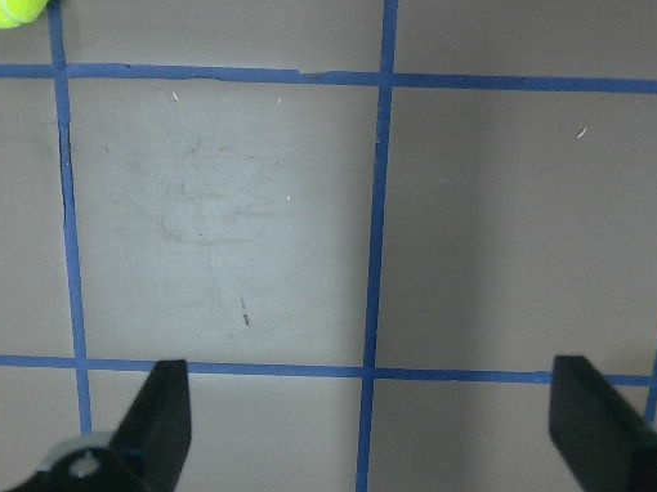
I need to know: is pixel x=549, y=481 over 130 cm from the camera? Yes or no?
no

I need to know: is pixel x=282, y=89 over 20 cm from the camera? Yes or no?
yes

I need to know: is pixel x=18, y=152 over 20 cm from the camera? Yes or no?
yes

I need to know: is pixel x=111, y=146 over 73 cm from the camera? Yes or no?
no

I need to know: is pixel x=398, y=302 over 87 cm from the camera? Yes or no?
no

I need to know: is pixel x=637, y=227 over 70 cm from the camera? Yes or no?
no

